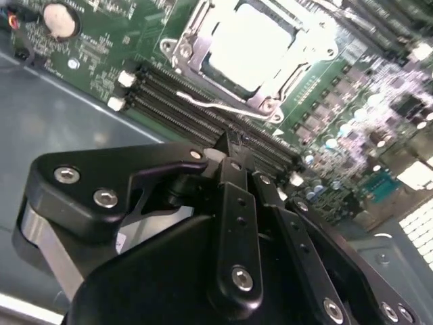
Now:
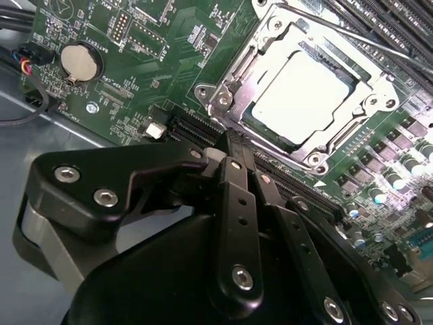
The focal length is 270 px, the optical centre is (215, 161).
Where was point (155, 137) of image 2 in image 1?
[127, 86]
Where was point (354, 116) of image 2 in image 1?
[299, 64]
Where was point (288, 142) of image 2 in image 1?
[245, 91]
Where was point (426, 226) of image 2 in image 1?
[374, 169]
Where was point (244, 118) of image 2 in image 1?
[203, 68]
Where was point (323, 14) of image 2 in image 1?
out of view
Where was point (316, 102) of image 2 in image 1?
[264, 51]
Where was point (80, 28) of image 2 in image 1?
out of view
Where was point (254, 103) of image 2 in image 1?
[210, 53]
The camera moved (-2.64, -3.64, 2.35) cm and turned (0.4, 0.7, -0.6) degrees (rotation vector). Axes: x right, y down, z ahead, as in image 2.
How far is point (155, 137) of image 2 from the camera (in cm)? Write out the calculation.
In image 1: (127, 86)
Lens distortion: small
With the camera's turn undone = (127, 86) rotated by (-0.4, -0.7, 0.6) degrees = (124, 87)
Disparity in y = 87 - 137 = -50 px
Pixels from centre = 87 - 161 = -74 px
Depth = (focal length * move down - pixels from centre * move ahead) / disparity = (270 * (-3.64) - (-74) * 2.35) / (-50) = (-982.8 - (-173.9)) / (-50) = -808.9 / (-50) = 16.2 cm
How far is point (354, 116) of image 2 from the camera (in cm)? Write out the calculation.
In image 1: (299, 64)
Lens distortion: small
With the camera's turn undone = (299, 64) rotated by (-0.4, -0.7, 0.6) degrees = (296, 67)
Disparity in x = 296 - 354 = -58 px
Pixels from centre = 296 - 215 = 81 px
Depth = (focal length * move right - pixels from centre * move ahead) / disparity = (270 * (-2.64) - 81 * 2.35) / (-58) = (-712.8 - 190.35) / (-58) = -903.15 / (-58) = 15.6 cm
